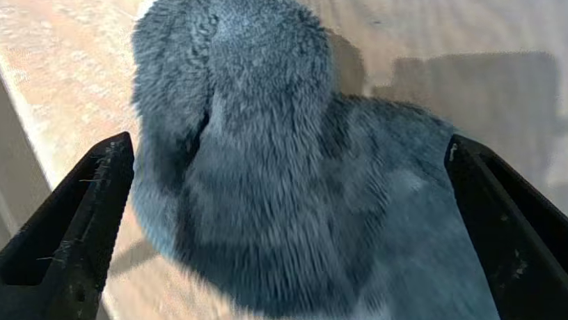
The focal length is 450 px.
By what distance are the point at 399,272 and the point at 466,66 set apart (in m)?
0.07

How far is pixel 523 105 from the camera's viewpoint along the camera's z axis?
15.9 centimetres

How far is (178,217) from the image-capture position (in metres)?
0.14

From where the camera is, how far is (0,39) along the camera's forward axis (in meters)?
0.19

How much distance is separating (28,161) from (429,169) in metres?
0.18

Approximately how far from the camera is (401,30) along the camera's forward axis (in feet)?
0.52

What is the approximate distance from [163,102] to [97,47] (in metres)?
0.07

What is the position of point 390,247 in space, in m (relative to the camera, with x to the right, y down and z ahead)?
(0.034, 0.029, 0.152)

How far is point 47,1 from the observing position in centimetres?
18.3

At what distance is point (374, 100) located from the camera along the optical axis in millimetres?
168

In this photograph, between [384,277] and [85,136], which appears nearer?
[384,277]

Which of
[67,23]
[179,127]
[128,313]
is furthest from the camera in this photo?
[128,313]

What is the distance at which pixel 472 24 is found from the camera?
0.15m

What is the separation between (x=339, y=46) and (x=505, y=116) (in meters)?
0.06

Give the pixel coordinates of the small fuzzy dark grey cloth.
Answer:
(267, 171)

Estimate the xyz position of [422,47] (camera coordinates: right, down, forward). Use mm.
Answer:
(46, -38, 159)

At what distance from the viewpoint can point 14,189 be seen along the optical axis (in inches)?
8.26
